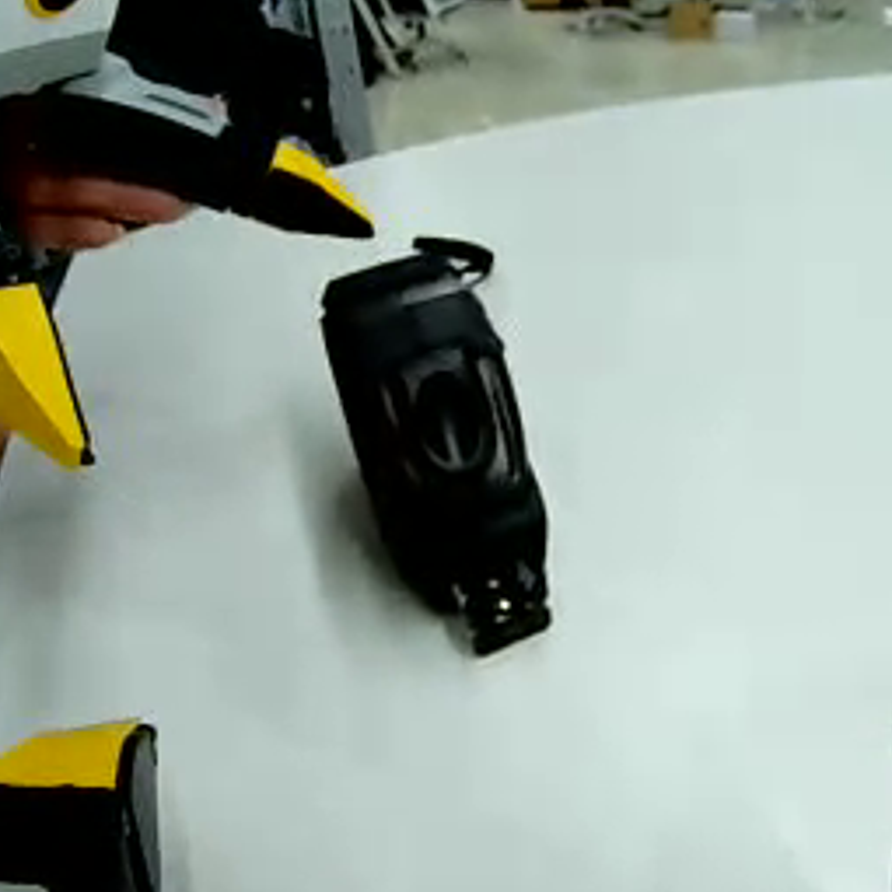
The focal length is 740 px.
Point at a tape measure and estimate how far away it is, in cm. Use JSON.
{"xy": [442, 435], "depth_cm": 19.7}
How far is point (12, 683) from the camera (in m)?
0.20
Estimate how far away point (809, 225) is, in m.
0.40
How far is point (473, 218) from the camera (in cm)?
45.0
